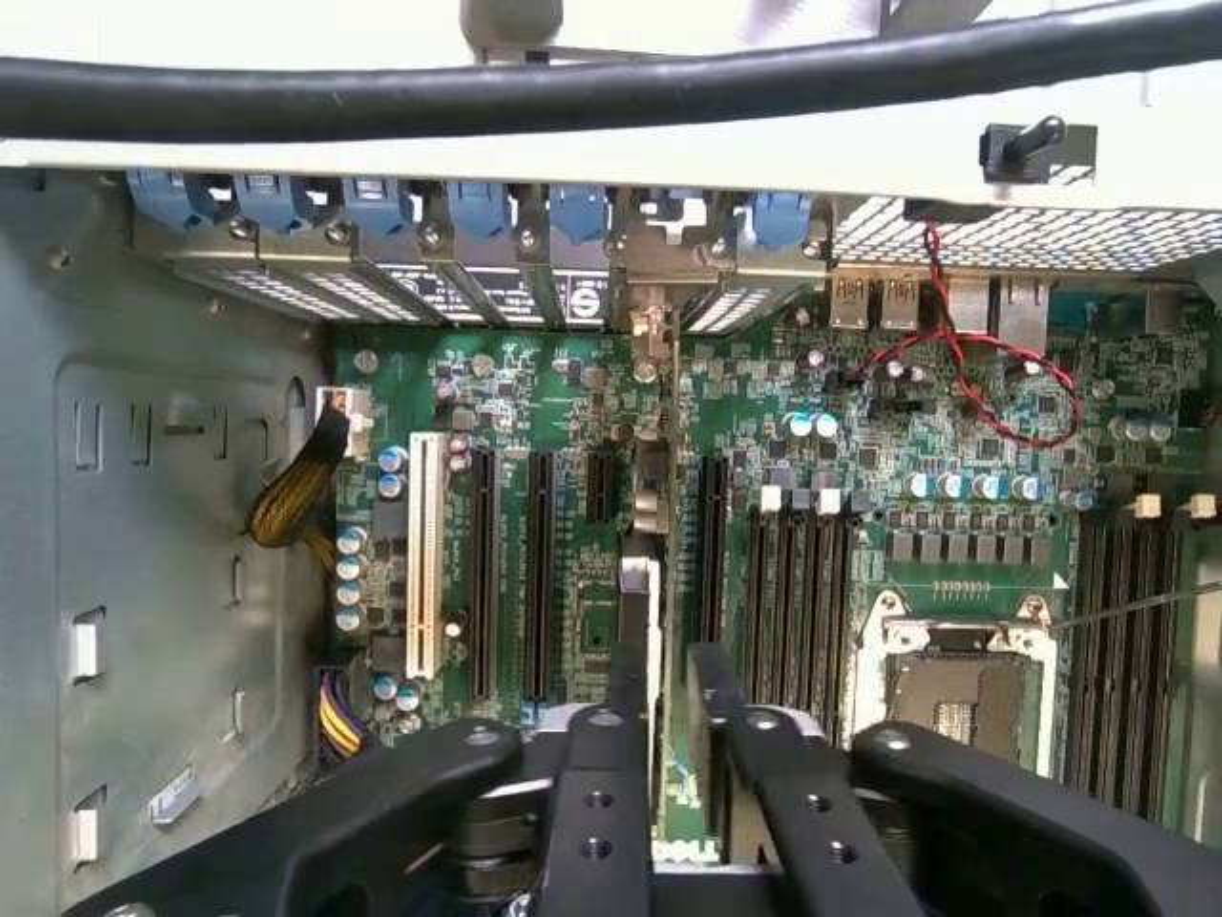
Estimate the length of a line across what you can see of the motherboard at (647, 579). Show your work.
Physical size ≈ 31.3 cm
Opposite edges: (335, 586), (1185, 569)
Size in the image = √((1185 - 335)² + (586 - 569)²) = 850 px
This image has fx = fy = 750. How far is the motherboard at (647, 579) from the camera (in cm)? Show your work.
Depth = focal length × physical size / size in the image = 750 × 31.3 / 850 = 27.6 cm
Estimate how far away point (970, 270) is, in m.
0.24
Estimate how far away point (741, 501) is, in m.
0.27
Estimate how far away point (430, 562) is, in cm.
26.0
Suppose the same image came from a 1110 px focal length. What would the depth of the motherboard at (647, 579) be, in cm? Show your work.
Depth = focal length × physical size / size in the image = 1110 × 31.3 / 850 = 40.9 cm
